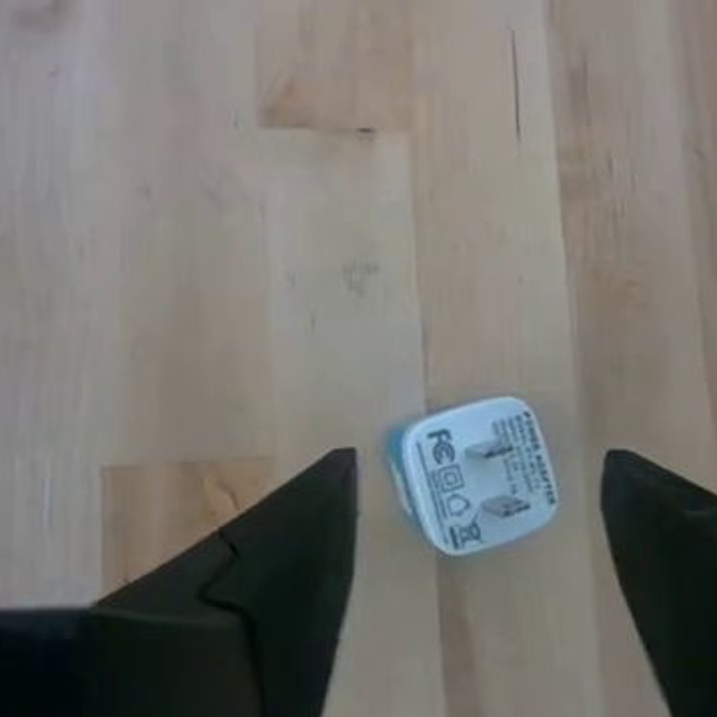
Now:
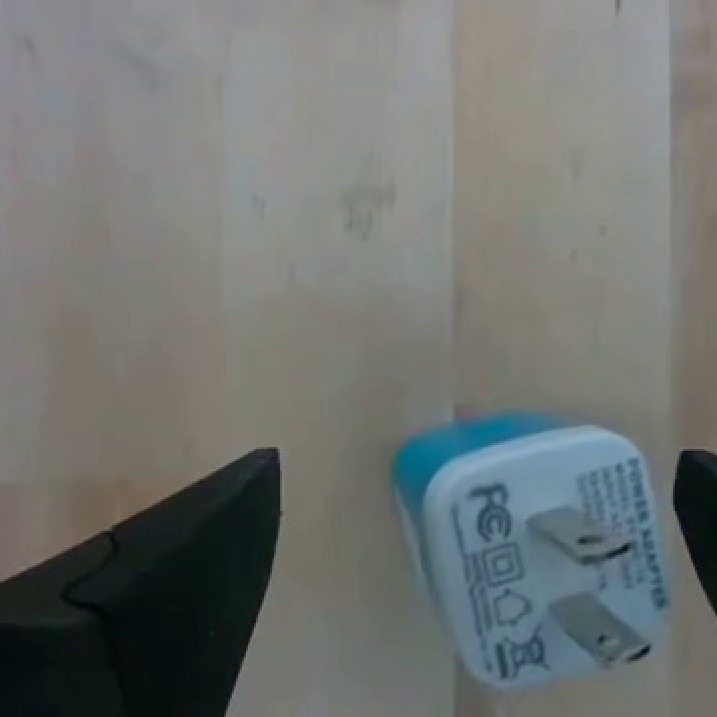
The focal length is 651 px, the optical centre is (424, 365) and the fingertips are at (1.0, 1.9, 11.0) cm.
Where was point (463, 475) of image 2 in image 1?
[423, 426]
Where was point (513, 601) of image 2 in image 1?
[459, 501]
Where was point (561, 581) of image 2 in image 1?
[488, 488]
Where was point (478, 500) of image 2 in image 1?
[432, 439]
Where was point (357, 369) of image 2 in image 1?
[358, 378]
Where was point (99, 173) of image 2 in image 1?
[189, 266]
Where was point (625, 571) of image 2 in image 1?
[528, 482]
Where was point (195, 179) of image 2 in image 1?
[249, 265]
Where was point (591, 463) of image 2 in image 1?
[501, 415]
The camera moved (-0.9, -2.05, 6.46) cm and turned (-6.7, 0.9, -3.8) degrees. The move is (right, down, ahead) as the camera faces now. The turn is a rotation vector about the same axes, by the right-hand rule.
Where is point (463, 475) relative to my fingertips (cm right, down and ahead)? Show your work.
In image 1: (423, 426)
Lens distortion: small
Without the rotation = (423, 426) rotated by (6.7, -0.9, 3.8) degrees = (411, 349)
Disparity in y = 349 - 475 = -126 px
Pixels from centre = 349 - 365 = -16 px
Depth = (focal length * move down - pixels from centre * move ahead) / disparity = (651 * (-2.05) - (-16) * 6.46) / (-126) = (-1334.55 - (-103.36)) / (-126) = -1231.19 / (-126) = 9.8 cm
Right of the camera = (x - centre x) * depth / focal length = (463 - 424) * 9.8 / 651 = 0.6 cm
Down from the camera = (y - centre y) * depth / focal length = (475 - 365) * 9.8 / 651 = 1.7 cm
Offset = (right, down, depth) - fingertips = (0.6, 1.7, 9.8) - (1.0, 1.9, 11.0) = (-0.4, -0.2, -1.2) cm
Would closing now pinch that exact spot? yes
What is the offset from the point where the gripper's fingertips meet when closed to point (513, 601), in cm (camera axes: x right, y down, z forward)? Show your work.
In image 1: (459, 501)
Lens distortion: small
Without the rotation = (459, 501) rotated by (6.7, -0.9, 3.8) degrees = (442, 425)
Disparity in y = 425 - 601 = -176 px
Pixels from centre = 425 - 365 = 60 px
Depth = (focal length * move down - pixels from centre * move ahead) / disparity = (651 * (-2.05) - 60 * 6.46) / (-176) = (-1334.55 - 387.6) / (-176) = -1722.15 / (-176) = 9.8 cm
Right of the camera = (x - centre x) * depth / focal length = (513 - 424) * 9.8 / 651 = 1.3 cm
Down from the camera = (y - centre y) * depth / focal length = (601 - 365) * 9.8 / 651 = 3.6 cm
Offset = (right, down, depth) - fingertips = (1.3, 3.6, 9.8) - (1.0, 1.9, 11.0) = (0.3, 1.7, -1.2) cm
Would closing now pinch that exact spot? maybe
